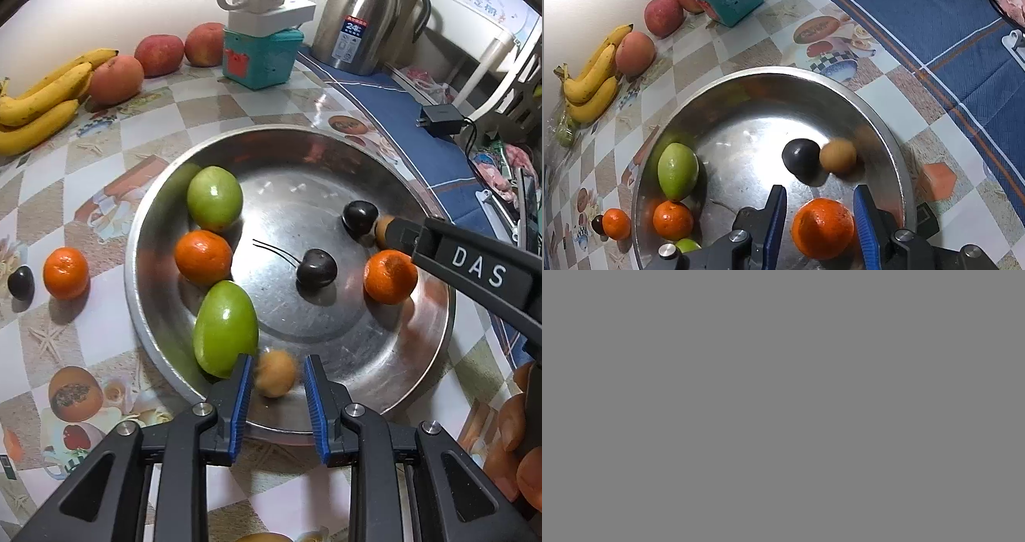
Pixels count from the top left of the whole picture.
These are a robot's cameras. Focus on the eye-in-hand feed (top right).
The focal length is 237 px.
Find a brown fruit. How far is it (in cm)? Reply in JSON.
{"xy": [838, 155], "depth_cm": 16.1}
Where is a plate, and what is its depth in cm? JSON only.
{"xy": [758, 97], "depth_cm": 20.2}
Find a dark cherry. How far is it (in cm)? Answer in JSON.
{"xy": [802, 157], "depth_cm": 16.5}
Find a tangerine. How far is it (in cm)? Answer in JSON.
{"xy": [823, 229], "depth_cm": 12.7}
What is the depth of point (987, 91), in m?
0.175
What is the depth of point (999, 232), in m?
0.127
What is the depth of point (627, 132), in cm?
24.9
